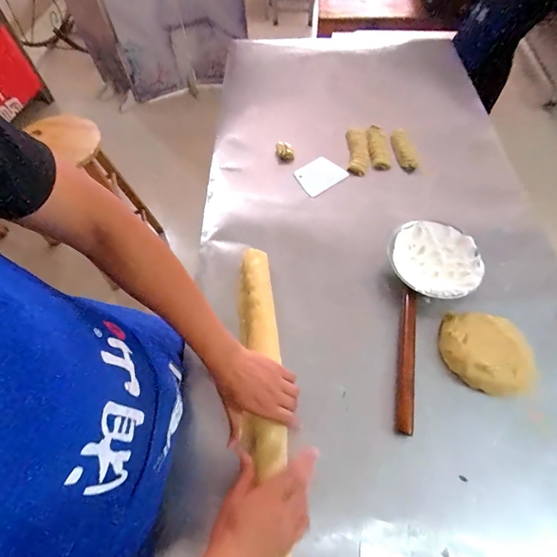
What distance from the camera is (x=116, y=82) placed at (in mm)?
2317

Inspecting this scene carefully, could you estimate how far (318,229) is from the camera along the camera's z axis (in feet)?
2.64

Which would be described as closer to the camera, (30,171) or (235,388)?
(30,171)

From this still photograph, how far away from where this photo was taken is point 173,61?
80.55 inches

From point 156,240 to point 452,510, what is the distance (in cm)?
59.7

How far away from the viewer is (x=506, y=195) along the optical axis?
1204mm

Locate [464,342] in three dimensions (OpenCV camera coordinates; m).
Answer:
(0.341, 0.118, 0.597)

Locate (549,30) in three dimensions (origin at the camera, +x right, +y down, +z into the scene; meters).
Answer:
(1.537, -1.407, 1.854)

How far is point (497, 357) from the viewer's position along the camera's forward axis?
57.7 cm

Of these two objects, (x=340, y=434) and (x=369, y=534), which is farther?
(x=340, y=434)

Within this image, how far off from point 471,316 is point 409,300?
113mm

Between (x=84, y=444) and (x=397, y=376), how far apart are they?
1.617 feet

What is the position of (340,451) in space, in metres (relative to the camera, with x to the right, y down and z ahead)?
(0.105, 0.294, 0.556)

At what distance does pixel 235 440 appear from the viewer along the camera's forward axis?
1.618ft

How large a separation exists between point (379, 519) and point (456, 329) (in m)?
0.34

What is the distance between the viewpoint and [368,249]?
74.4cm

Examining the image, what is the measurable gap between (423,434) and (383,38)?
179.6cm

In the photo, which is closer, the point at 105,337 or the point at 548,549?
the point at 105,337

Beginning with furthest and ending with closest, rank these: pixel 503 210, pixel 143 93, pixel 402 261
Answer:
pixel 143 93
pixel 503 210
pixel 402 261

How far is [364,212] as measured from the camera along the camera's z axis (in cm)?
78.6

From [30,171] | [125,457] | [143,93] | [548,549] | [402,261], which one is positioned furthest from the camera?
[143,93]

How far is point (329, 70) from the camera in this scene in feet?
3.67

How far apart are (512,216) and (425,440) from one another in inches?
41.93
